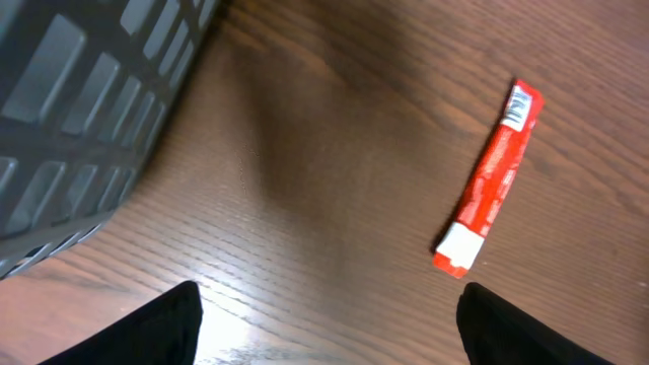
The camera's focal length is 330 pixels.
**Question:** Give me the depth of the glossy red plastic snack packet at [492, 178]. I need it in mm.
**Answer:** About 241 mm.

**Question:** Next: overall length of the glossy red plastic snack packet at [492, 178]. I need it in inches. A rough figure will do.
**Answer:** Roughly 6 in at its longest.

